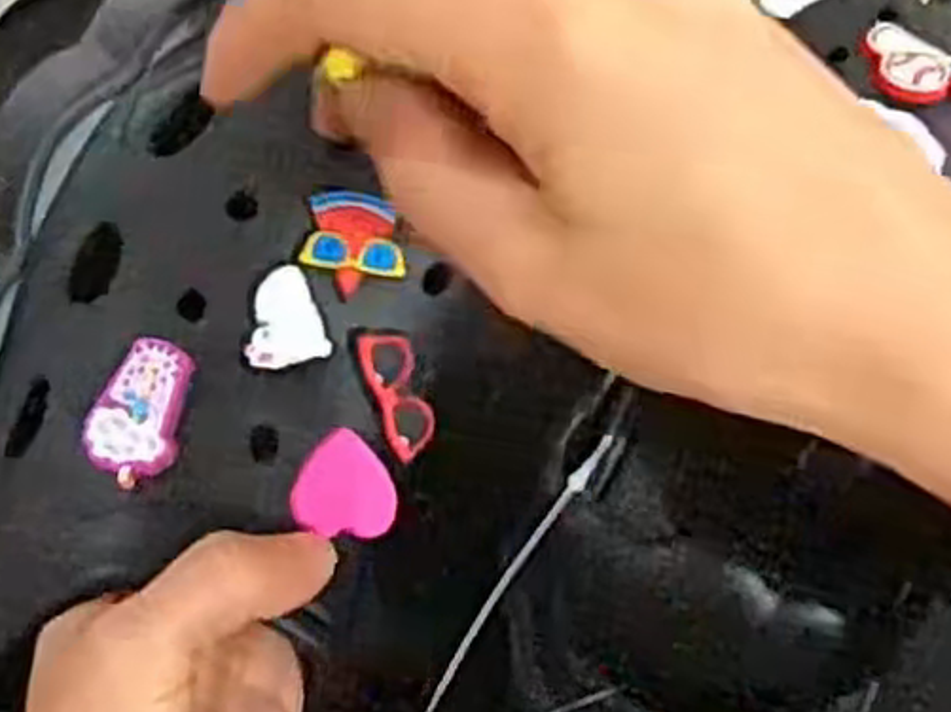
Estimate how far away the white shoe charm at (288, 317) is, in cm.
30.3
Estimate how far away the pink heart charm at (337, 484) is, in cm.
31.0
